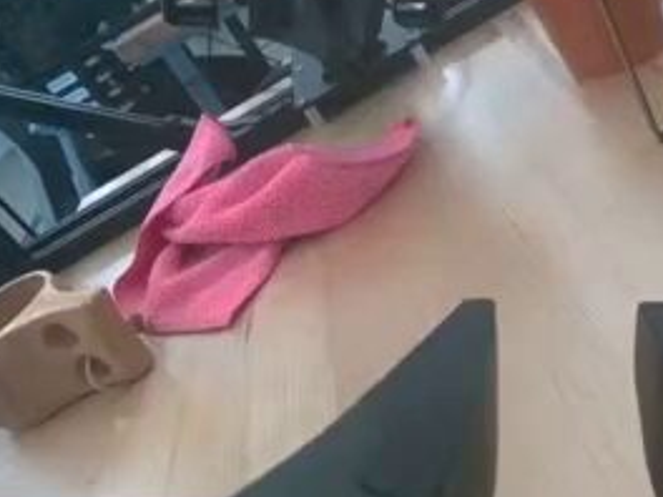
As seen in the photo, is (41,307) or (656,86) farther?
(41,307)

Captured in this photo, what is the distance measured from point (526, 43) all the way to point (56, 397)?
41.9 centimetres

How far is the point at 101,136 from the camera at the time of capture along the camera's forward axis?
76.4 centimetres

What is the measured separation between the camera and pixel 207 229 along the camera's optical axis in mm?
576

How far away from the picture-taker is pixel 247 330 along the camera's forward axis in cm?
51.1

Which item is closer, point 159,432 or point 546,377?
point 546,377

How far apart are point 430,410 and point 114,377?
490mm

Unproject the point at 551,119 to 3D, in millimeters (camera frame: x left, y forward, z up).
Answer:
(-140, 506, 83)

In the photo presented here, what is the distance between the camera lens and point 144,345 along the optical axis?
54.3 centimetres

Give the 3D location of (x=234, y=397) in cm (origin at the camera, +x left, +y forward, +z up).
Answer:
(4.8, 45.4, -7.8)

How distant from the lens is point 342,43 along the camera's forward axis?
0.538 meters

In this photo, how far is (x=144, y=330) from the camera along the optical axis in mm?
589

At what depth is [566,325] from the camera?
1.129ft

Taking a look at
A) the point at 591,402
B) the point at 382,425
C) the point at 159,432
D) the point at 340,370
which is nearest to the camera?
the point at 382,425

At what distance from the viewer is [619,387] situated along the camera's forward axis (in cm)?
29.7

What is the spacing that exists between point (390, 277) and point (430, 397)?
1.275 feet

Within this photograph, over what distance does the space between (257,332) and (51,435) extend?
0.148 m

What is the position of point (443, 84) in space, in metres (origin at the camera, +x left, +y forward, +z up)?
(-0.092, 0.667, 0.136)

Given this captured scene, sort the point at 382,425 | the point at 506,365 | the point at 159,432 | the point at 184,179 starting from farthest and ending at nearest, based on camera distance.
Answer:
the point at 184,179 → the point at 159,432 → the point at 506,365 → the point at 382,425

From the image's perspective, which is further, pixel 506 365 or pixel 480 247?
pixel 480 247

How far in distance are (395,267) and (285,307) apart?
0.077m

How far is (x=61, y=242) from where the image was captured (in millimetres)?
817

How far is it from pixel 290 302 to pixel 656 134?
0.237 m
